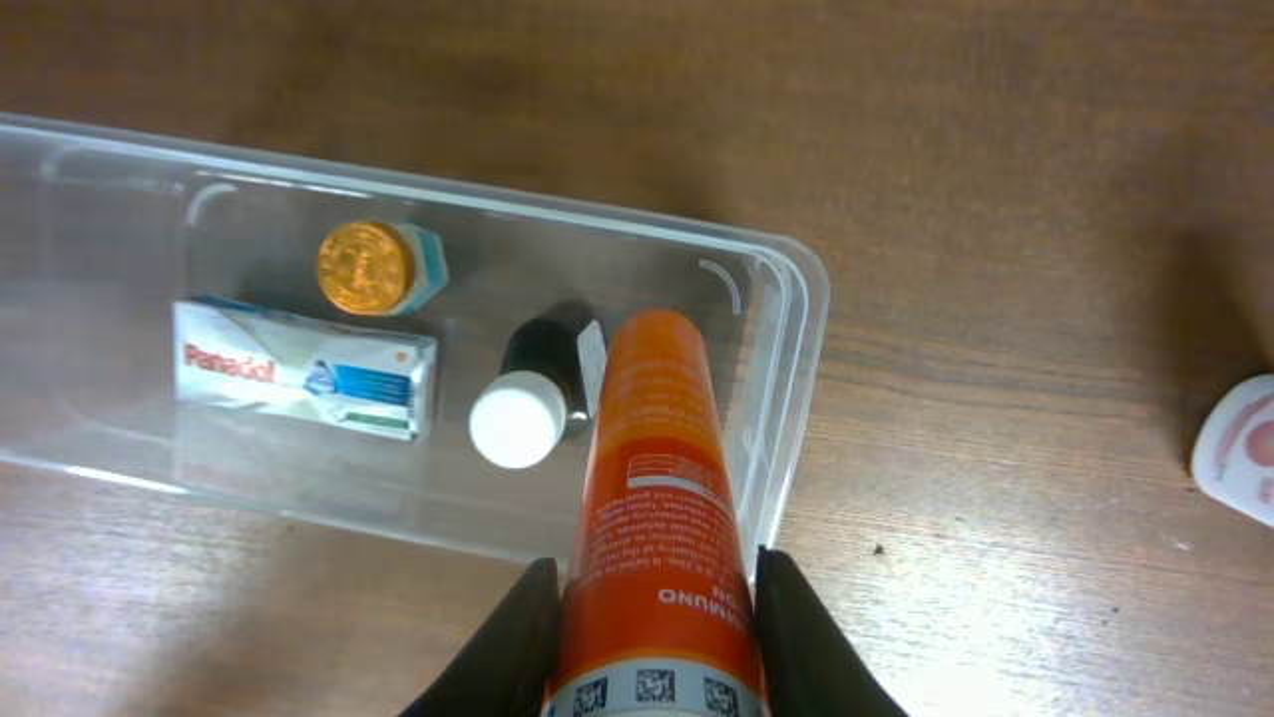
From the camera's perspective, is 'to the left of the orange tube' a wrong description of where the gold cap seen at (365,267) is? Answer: no
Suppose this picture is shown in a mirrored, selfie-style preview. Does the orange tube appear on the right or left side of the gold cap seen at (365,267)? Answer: left
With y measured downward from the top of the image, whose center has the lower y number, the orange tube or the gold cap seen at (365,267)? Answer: the gold cap
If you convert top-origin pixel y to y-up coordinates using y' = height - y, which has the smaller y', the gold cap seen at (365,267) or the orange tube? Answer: the orange tube
